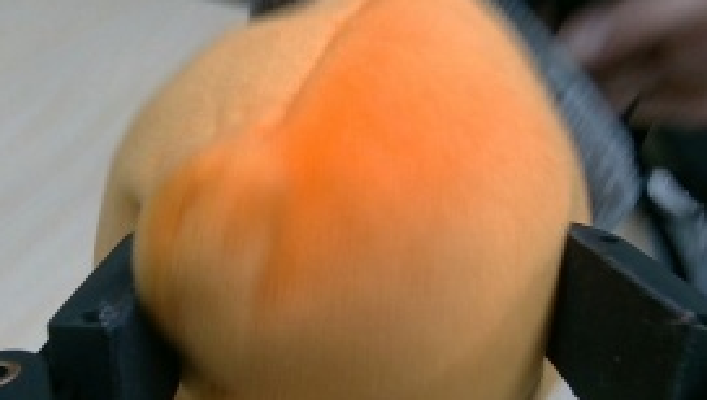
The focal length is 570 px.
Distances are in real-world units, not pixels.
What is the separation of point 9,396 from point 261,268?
0.031 m

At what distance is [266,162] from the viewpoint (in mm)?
72

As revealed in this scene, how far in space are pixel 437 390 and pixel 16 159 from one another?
11.40 inches

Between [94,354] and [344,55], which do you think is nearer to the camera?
[94,354]

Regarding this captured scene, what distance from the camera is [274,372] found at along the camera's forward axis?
7.2 cm

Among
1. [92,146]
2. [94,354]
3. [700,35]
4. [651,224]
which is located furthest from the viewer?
[651,224]

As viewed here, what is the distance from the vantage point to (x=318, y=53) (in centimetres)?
8.7

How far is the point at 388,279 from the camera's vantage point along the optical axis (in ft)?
0.236

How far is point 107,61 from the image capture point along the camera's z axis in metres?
0.387

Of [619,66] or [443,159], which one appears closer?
[443,159]

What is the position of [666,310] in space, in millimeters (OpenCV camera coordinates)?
(38, 14, 71)

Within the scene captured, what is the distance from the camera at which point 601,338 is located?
0.083 metres

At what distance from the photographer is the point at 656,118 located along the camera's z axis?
0.825 feet

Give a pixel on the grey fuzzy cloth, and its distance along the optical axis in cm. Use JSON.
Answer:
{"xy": [601, 141], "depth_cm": 16.1}

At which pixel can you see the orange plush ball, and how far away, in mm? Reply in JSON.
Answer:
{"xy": [352, 229], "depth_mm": 71}

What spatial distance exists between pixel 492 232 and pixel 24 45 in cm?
41.1

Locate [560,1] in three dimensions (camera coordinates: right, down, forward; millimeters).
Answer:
(64, -62, 181)

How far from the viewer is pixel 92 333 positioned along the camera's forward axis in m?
0.065
